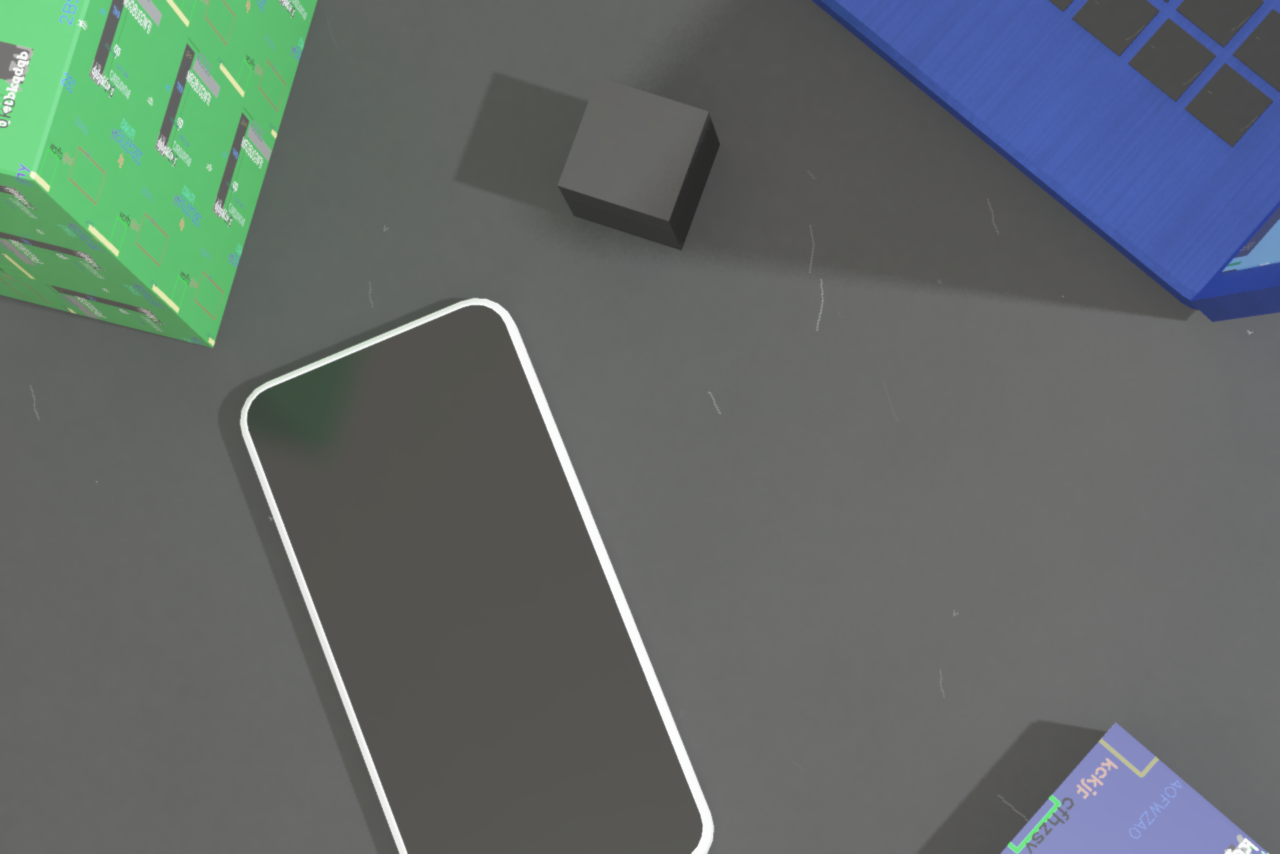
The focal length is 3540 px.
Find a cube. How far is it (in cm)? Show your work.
Pixel: (639, 163)
Edges: (618, 229), (660, 96)
Span in pixels = √((660 − 618)² + (229 − 96)²) = 139 px
Physical span ≈ 3.8 cm
Distance = focal length × physical span ÷ span in pixels = 3540 × 3.8 ÷ 139 = 96.8 cm
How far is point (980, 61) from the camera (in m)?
0.925
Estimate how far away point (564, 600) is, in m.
0.913
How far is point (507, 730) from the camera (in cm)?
90.8
